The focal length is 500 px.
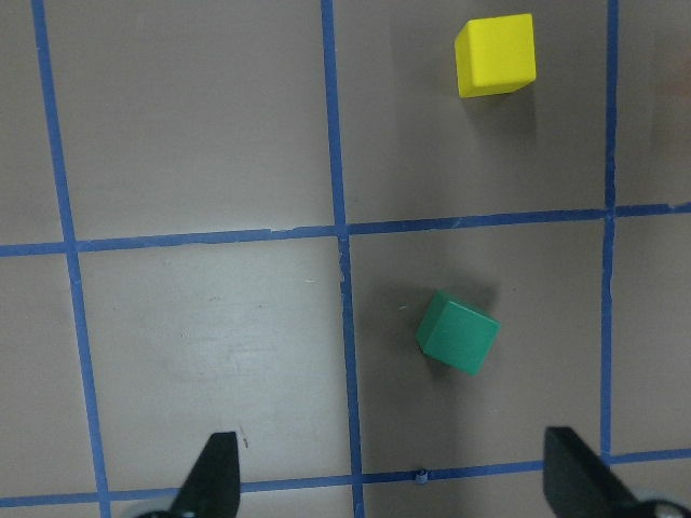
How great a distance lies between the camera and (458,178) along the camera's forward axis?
1.436 feet

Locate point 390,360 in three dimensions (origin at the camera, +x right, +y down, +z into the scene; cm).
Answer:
(3.8, 9.2, 45.9)

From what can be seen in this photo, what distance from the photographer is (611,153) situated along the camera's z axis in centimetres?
43.9

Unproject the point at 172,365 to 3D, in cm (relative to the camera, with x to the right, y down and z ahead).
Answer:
(-15.9, 9.4, 45.3)

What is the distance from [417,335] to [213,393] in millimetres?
193

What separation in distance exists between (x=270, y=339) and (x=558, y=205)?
28.4cm

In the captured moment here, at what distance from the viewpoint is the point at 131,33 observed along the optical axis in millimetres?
412

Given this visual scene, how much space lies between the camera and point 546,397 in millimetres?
469

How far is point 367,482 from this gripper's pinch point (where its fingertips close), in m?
0.350

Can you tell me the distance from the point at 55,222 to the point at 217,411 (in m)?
0.218

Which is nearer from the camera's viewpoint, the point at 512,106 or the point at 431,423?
the point at 512,106

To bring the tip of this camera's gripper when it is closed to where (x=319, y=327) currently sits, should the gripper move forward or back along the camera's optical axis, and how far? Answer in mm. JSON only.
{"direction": "forward", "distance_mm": 292}

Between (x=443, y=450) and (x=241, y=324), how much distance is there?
0.733 feet

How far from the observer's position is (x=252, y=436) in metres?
0.464

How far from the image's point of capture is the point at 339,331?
45.3 centimetres

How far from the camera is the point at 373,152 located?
0.432m

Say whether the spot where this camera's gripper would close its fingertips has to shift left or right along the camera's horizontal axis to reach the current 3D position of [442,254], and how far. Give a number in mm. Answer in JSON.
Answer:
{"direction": "right", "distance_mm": 71}

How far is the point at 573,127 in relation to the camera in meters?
0.435

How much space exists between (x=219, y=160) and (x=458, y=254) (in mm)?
224

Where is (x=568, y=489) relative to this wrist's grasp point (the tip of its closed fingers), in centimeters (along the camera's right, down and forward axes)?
(4.4, 0.1, -3.2)

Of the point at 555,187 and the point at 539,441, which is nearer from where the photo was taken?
the point at 555,187

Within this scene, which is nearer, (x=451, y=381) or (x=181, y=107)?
(x=181, y=107)

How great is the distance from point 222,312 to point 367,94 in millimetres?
228

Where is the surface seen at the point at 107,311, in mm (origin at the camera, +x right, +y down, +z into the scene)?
(-214, 45, 444)

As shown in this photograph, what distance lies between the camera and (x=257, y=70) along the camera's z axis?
419mm
